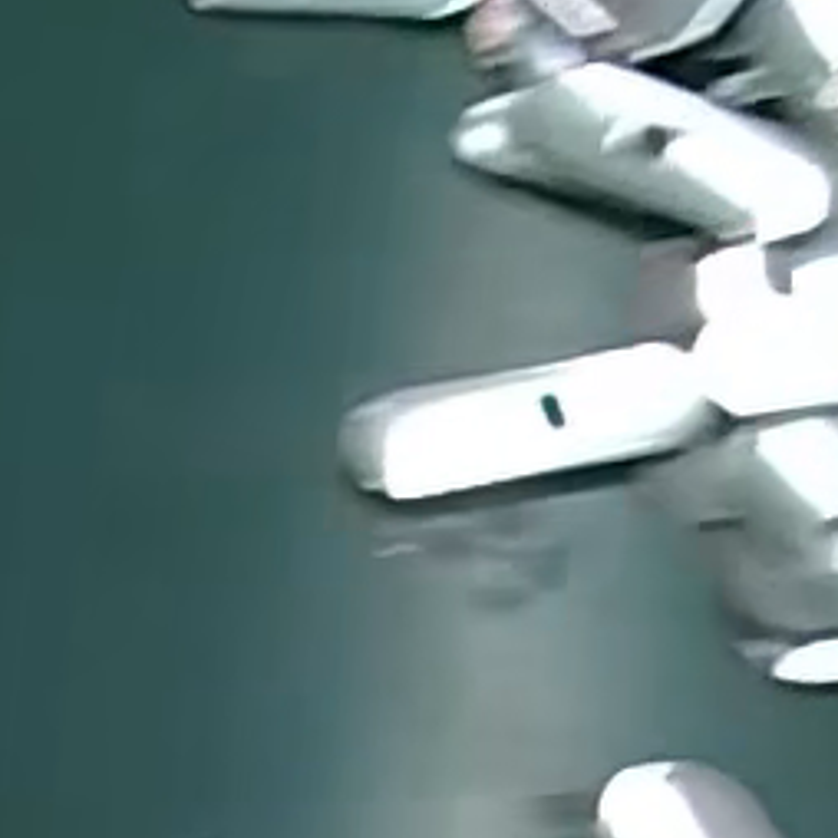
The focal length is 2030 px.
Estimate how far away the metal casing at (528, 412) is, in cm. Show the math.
Opposite edges: (343, 459), (704, 390)
Physical size ≈ 5.4 cm
Apparent size = sqrt((704 - 343)^2 + (459 - 390)^2) = 368 px
Depth = focal length * physical size / apparent size = 2030 * 5.4 / 368 = 29.8 cm
